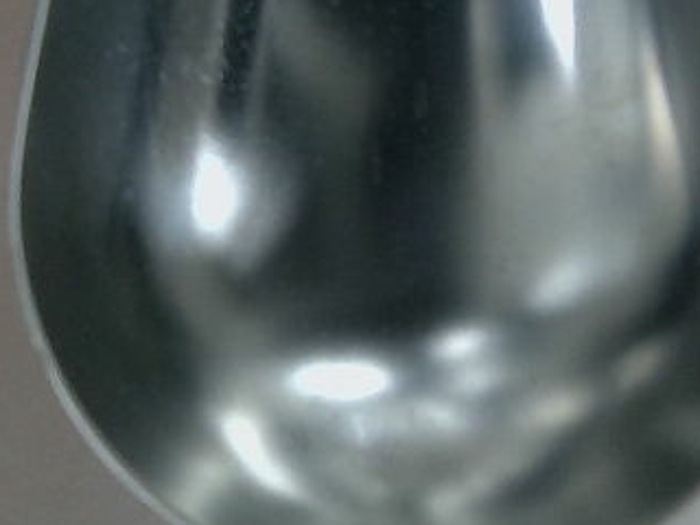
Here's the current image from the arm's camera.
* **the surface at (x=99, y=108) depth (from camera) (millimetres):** 110
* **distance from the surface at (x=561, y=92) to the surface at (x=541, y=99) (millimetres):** 2
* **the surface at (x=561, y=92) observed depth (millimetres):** 109
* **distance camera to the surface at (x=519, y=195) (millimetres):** 109
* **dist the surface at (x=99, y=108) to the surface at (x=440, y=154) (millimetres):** 38
